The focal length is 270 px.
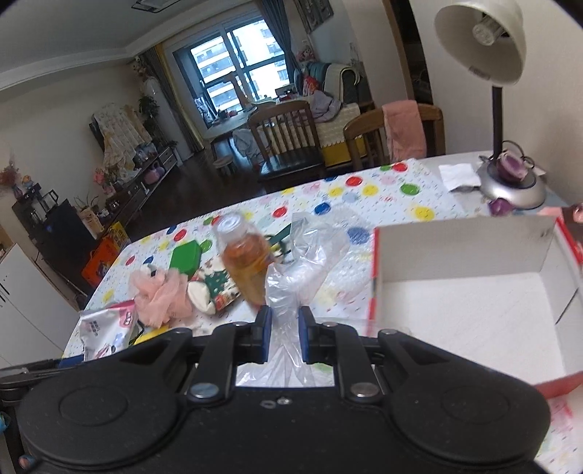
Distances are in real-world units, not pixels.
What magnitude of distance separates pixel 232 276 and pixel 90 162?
135.22 inches

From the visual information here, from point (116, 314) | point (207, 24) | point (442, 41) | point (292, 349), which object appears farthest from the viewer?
point (207, 24)

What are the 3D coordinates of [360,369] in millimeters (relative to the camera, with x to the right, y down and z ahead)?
(21, 35, 70)

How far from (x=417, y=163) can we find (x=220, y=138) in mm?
2998

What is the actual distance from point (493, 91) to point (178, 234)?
2.795 feet

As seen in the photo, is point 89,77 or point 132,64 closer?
point 89,77

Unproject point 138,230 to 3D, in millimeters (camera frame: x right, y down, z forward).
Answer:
(-1739, -203, 2843)

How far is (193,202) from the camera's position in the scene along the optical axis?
2.859m

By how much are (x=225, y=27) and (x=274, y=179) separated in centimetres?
386.3

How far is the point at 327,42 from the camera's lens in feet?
7.550

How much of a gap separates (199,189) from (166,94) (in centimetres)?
237.8

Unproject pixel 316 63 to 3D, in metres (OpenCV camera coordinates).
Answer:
(0.406, -2.559, 3.121)

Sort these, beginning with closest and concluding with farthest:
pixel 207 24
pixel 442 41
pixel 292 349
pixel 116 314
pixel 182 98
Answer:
pixel 292 349
pixel 116 314
pixel 442 41
pixel 207 24
pixel 182 98

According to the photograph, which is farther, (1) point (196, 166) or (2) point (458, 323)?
(1) point (196, 166)

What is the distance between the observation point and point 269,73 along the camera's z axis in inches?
157.05

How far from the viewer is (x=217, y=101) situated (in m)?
4.284

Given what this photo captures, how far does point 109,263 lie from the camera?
2.191 meters

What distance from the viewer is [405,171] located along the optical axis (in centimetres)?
58.8

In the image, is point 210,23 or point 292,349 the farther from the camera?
point 210,23

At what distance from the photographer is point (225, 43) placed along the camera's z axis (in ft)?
11.756

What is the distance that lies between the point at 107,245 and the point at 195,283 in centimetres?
237.4

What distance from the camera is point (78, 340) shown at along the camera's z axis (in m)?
0.528

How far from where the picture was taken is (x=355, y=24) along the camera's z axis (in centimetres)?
137.5
